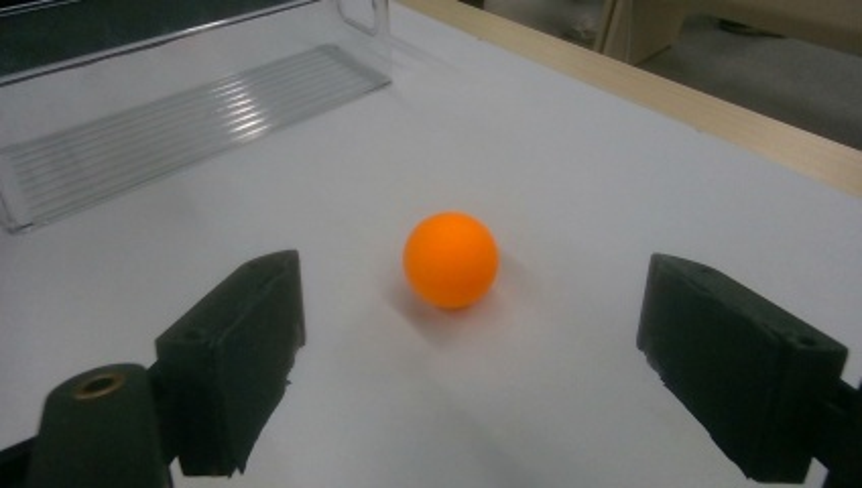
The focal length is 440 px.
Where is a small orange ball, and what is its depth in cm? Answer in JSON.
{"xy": [452, 261], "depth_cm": 17.4}
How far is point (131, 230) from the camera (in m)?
0.232
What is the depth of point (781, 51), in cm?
189.8
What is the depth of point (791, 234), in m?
0.229
